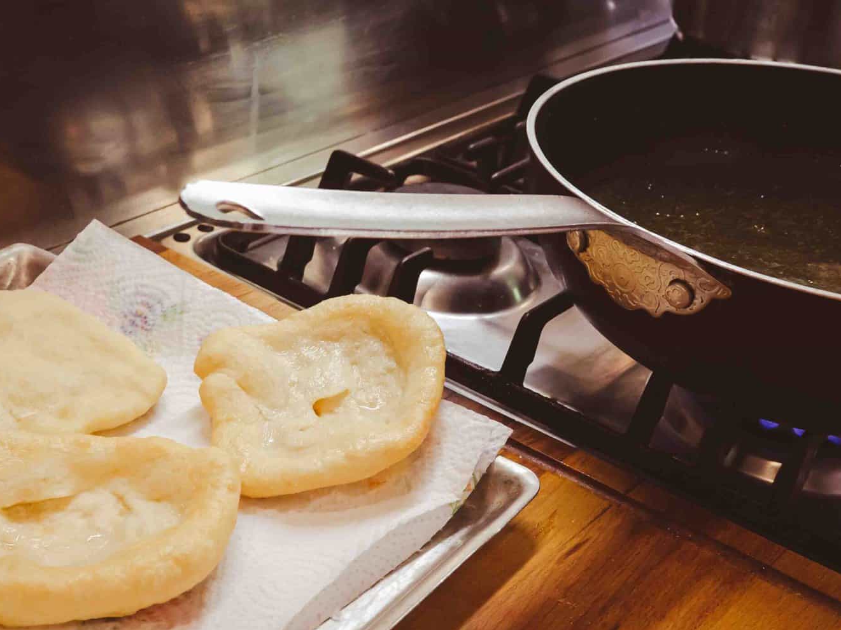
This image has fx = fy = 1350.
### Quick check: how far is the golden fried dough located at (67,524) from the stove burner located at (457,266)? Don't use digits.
Twenty-eight centimetres.

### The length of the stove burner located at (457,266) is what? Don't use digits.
Eleven centimetres.

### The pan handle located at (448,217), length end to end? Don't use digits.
Twenty centimetres.

